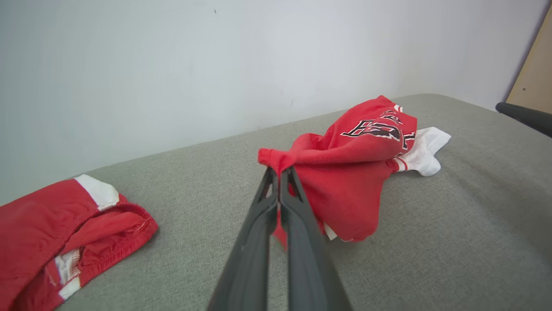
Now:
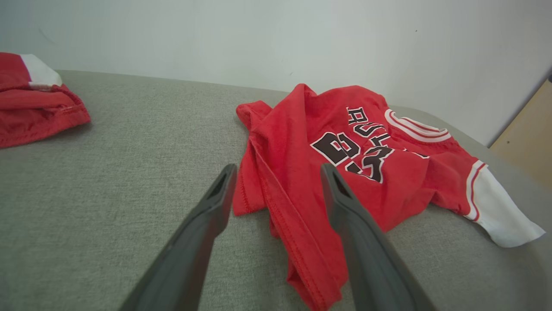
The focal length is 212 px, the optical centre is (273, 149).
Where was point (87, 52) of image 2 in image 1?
[113, 140]
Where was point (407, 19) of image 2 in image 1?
[388, 13]
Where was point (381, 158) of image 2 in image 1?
moved
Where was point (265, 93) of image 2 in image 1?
[279, 133]
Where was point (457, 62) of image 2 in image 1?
[448, 34]
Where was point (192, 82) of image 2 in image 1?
[216, 146]
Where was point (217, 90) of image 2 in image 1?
[240, 148]
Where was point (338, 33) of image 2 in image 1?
[327, 49]
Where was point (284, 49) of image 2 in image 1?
[282, 80]
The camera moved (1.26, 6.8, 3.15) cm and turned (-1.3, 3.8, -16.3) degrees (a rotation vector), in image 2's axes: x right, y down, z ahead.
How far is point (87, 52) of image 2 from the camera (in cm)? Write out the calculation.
In image 1: (113, 140)
Lens distortion: too large to triangulate
Depth ≈ 44.6 cm
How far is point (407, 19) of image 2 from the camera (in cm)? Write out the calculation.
In image 1: (388, 13)
Lens distortion: too large to triangulate
Depth ≈ 59.5 cm
